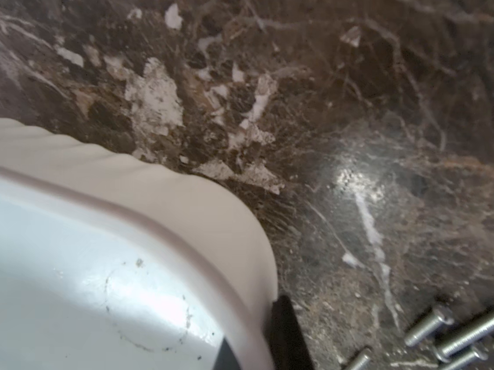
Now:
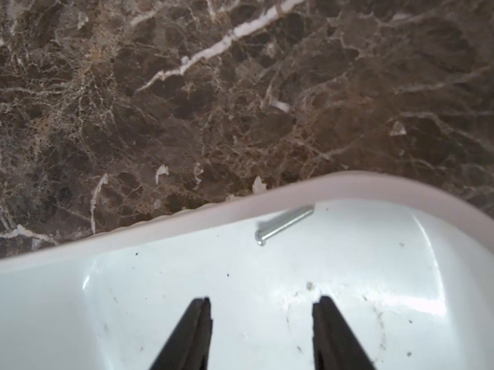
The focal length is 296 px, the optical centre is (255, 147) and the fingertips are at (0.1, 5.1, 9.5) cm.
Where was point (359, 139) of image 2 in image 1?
[305, 24]
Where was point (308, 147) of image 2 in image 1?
[245, 0]
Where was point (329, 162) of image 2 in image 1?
[261, 32]
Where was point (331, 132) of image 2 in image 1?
out of view
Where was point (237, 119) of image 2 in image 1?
out of view
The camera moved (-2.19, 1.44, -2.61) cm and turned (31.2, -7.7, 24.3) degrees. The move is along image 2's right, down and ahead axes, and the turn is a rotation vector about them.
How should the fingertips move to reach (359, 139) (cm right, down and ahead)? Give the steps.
In image 1: (305, 24)
Lens distortion: small
Corrected for the turn = (305, 24) rotated by (-31.2, 7.7, -24.3) degrees = (322, 169)
Shift in x = 322 − 359 = -37 px
Pixels from centre = 322 − 255 = 67 px
Depth = (focal length × move right − pixels from centre × move ahead) / shift = (296 × (-2.19) − 67 × (-2.61)) / (-37) = (-648.24 − (-174.87)) / (-37) = -473.37 / (-37) = 12.8 cm
Right of the camera = (x − centre x) × depth / focal length = (359 − 255) × 12.8 / 296 = 4.5 cm
Down from the camera = (y − centre y) × depth / focal length = (139 − 147) × 12.8 / 296 = -0.3 cm
From the fingertips = (right, down, depth) − fingertips = (4.5, -0.3, 12.8) − (0.1, 5.1, 9.5) = (4.4, -5.4, 3.3) cm
Would closing now pinch that exact spot? no
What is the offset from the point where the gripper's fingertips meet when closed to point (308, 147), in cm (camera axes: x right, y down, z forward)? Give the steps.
In image 1: (245, 0)
Lens distortion: small
Corrected for the turn = (245, 0) rotated by (-31.2, 7.7, -24.3) degrees = (262, 175)
Shift in x = 262 − 308 = -46 px
Pixels from centre = 262 − 255 = 7 px
Depth = (focal length × move right − pixels from centre × move ahead) / shift = (296 × (-2.19) − 7 × (-2.61)) / (-46) = (-648.24 − (-18.27)) / (-46) = -629.97 / (-46) = 13.7 cm
Right of the camera = (x − centre x) × depth / focal length = (308 − 255) × 13.7 / 296 = 2.5 cm
Down from the camera = (y − centre y) × depth / focal length = (147 − 147) × 13.7 / 296 = 0.0 cm
From the fingertips = (right, down, depth) − fingertips = (2.5, 0.0, 13.7) − (0.1, 5.1, 9.5) = (2.4, -5.1, 4.2) cm
Would closing now pinch that exact spot? no
